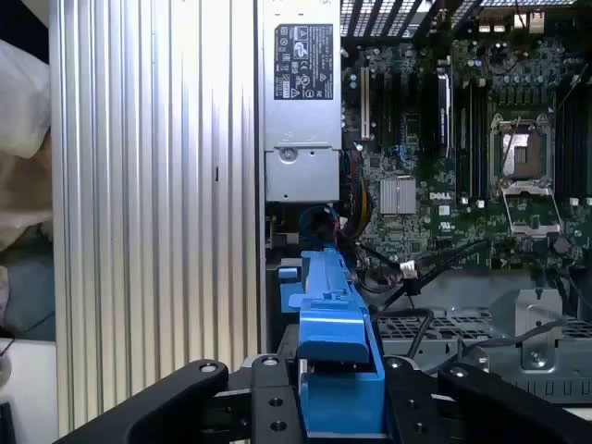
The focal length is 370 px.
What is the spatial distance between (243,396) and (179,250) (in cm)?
40.4

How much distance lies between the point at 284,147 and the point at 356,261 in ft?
0.661

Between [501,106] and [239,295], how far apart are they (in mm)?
408

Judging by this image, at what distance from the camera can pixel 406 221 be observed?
0.455 m

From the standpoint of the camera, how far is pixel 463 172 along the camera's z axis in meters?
0.440

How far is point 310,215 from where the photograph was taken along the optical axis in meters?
0.389

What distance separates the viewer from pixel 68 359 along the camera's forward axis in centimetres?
48.9

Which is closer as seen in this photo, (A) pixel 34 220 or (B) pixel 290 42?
(B) pixel 290 42

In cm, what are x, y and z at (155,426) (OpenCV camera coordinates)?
(-3.4, 4.8, 8.7)

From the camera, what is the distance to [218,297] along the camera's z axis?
0.485m

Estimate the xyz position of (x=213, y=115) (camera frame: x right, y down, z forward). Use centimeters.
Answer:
(-10.9, -14.5, 47.8)

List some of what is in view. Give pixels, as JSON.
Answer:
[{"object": "disk", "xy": [328, 304]}]

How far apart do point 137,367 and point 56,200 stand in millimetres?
248

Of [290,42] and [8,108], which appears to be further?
[8,108]

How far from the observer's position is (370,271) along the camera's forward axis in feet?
1.512

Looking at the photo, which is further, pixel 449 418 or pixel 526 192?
pixel 526 192

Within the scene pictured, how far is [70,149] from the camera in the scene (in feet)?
1.572

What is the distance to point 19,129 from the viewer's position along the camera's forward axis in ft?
1.703
